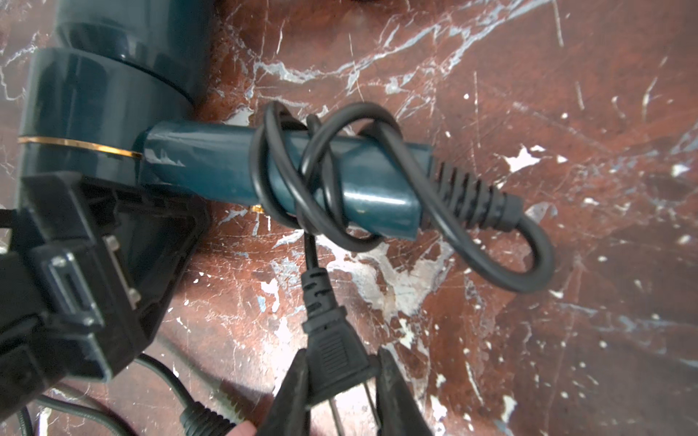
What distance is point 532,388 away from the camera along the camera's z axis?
0.10 m

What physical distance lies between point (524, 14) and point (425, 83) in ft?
0.16

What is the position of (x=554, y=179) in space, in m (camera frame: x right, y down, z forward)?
(0.092, -0.016, 0.105)

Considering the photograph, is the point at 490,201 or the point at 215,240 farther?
the point at 215,240

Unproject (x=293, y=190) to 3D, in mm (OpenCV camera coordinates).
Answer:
(-15, -8, 76)

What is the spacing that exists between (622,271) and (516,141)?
0.06 m

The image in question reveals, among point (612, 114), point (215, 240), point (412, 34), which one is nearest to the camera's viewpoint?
point (612, 114)

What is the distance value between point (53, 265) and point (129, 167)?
0.05 meters

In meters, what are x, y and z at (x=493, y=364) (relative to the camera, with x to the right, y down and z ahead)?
(0.066, 0.058, 0.106)

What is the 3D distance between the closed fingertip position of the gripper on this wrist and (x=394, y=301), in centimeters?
3.7

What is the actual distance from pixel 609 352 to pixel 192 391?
0.21 metres

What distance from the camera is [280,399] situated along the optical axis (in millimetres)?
68

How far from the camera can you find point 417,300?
0.382 feet

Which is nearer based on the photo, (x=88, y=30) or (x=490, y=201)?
(x=490, y=201)

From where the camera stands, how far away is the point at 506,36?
0.378ft

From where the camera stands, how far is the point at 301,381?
0.07 metres

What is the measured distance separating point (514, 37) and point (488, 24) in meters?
0.01

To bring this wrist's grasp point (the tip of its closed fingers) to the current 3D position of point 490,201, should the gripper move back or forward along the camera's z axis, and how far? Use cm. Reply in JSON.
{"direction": "back", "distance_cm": 1.7}

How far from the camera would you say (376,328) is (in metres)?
0.12

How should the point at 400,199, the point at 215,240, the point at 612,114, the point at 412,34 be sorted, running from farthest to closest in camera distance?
the point at 215,240 > the point at 412,34 > the point at 612,114 > the point at 400,199

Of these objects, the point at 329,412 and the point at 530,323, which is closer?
the point at 530,323

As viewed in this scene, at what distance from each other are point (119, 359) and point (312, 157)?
0.334 ft

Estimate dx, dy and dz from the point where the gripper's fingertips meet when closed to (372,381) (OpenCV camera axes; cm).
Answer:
(1.4, 2.3, 2.4)

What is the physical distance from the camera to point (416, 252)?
0.12 meters

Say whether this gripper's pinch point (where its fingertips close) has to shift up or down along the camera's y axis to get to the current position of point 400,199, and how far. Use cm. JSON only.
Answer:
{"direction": "up", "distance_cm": 5.7}

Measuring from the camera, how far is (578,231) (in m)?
0.10

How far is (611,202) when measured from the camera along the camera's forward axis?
0.10m
